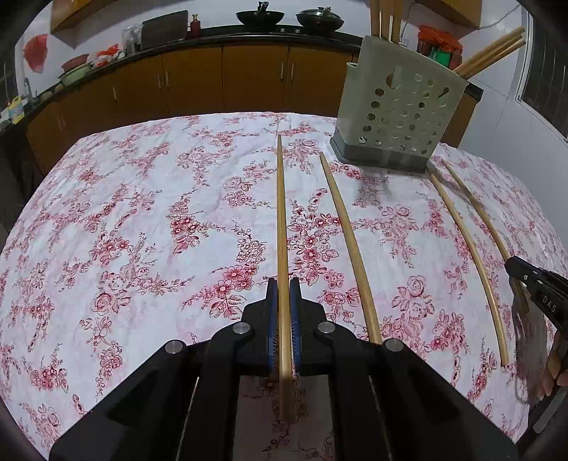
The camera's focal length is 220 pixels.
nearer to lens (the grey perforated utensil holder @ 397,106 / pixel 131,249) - pixel 131,249
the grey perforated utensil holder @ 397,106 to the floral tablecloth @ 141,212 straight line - 26 centimetres
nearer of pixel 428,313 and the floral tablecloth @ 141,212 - pixel 428,313
